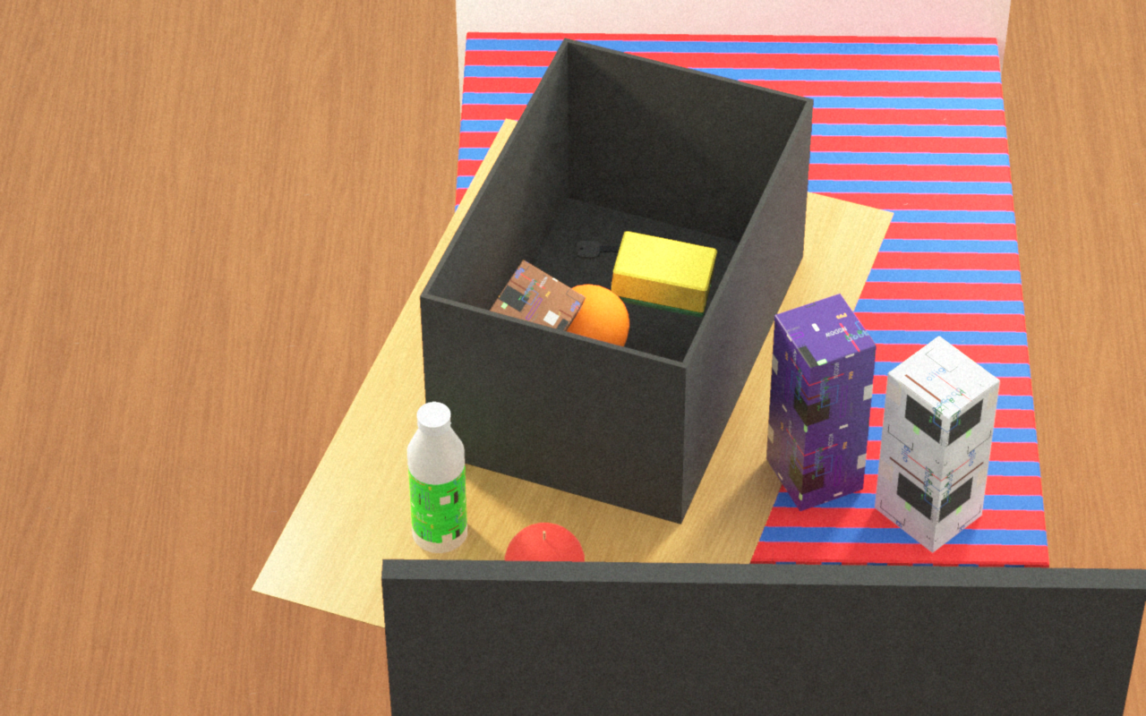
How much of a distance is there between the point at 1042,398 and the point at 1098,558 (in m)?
0.27

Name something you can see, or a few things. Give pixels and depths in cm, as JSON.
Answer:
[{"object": "sponge", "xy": [663, 274], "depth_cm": 317.9}]

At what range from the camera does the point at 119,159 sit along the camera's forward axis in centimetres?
453.5

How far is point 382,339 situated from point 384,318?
39 millimetres

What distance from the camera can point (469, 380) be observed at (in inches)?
121.73

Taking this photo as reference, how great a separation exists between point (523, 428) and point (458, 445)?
4.01 inches

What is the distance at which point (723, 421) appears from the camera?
319.7cm

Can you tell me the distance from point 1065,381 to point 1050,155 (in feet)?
1.39

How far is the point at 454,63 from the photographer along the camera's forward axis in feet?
15.31

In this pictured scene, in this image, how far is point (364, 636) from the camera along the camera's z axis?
3.97m

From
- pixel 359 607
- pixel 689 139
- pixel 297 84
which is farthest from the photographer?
pixel 297 84

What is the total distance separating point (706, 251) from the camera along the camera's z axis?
3.21 m

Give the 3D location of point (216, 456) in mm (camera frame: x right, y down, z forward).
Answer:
(-452, 124, 4167)

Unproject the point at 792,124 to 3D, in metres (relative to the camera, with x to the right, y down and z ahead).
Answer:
(0.216, -0.229, 3.237)

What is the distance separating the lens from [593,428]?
307.6 centimetres

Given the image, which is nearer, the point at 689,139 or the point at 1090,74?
the point at 689,139

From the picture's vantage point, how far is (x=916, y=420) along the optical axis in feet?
9.87
